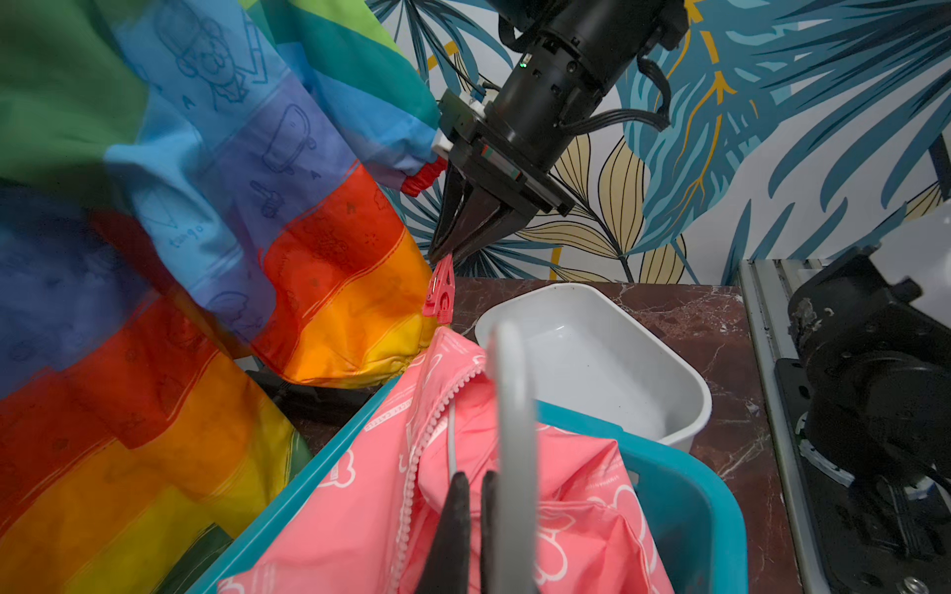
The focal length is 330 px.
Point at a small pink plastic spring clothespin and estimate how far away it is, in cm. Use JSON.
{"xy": [441, 298], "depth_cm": 26.1}
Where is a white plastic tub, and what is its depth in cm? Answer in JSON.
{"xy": [606, 370], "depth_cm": 39.4}
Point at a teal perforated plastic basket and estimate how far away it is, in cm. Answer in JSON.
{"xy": [691, 510], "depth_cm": 18.2}
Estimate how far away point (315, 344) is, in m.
0.239
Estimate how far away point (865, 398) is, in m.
0.194
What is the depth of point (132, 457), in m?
0.234
